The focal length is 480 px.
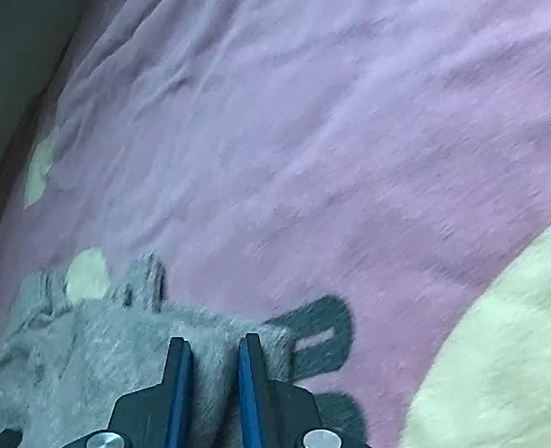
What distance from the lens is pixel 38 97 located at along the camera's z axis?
63.4 centimetres

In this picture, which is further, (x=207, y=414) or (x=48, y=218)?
(x=48, y=218)

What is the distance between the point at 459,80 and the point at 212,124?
4.48 inches

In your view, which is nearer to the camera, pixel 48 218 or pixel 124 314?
pixel 124 314

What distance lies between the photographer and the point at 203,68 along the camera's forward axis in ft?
0.71

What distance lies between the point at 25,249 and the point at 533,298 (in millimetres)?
425

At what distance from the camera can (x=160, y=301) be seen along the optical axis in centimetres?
16.7

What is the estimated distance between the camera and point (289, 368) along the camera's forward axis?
4.54 inches

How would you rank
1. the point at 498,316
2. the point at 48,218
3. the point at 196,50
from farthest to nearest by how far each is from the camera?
the point at 48,218 → the point at 196,50 → the point at 498,316

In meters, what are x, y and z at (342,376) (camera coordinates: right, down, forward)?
(0.016, 0.034, 0.104)

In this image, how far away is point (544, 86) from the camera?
8.6 centimetres

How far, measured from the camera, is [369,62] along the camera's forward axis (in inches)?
5.21

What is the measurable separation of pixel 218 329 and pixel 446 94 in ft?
0.28

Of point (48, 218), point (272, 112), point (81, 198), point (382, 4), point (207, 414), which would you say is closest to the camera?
point (207, 414)

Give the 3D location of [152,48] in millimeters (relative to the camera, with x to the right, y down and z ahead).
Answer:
(-77, -113, 285)

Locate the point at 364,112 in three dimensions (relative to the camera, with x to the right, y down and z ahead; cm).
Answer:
(2.5, -3.0, 12.8)

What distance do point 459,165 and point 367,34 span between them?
60 mm

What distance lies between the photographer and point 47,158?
420 millimetres

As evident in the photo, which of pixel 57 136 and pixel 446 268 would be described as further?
pixel 57 136

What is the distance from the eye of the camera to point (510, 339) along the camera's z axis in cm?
7.7

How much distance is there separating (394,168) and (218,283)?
0.07m

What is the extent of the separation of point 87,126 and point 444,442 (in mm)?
346

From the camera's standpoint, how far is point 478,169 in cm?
9.4
